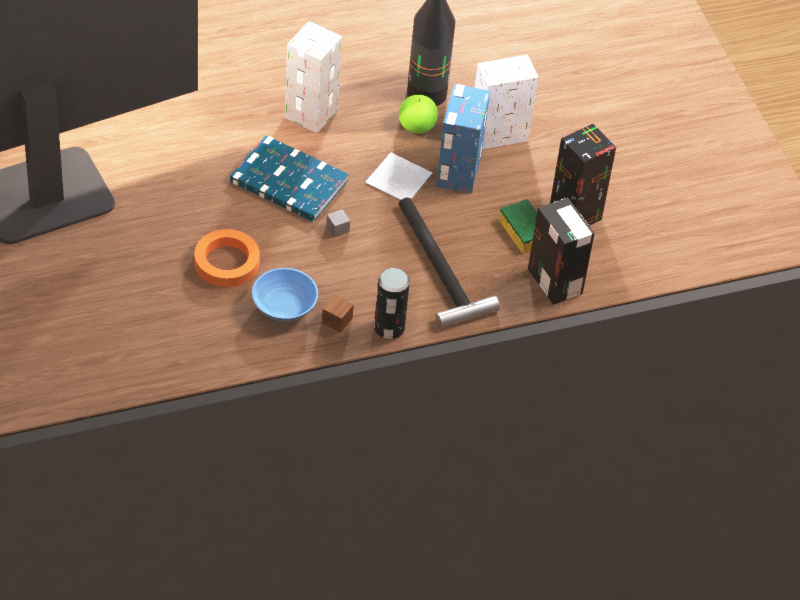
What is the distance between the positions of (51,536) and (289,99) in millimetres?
1021

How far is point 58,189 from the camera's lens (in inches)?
156.25

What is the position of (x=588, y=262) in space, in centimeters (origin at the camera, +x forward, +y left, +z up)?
(388.0, -32.4, 6.4)

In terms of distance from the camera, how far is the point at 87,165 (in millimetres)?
4051

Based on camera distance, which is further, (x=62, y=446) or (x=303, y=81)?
(x=303, y=81)

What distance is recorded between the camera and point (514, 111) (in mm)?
4100

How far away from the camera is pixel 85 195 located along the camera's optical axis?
400.4 cm

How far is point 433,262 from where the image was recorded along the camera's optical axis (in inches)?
155.41

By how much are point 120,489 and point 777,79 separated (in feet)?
9.01

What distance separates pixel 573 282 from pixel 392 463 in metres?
0.50

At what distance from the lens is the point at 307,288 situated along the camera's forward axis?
3887 mm

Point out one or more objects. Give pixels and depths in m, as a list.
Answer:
- box (313, 76): 4.050 m
- cube (338, 223): 3.974 m

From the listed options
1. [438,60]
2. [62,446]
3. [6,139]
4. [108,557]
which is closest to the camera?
[62,446]

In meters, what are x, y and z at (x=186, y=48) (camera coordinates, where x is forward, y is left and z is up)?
(3.903, 0.369, 0.435)

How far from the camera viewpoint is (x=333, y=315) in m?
3.83

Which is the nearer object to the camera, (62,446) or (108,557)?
(62,446)

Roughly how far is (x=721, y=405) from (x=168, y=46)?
1128mm

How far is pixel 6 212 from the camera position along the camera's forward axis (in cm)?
396.7
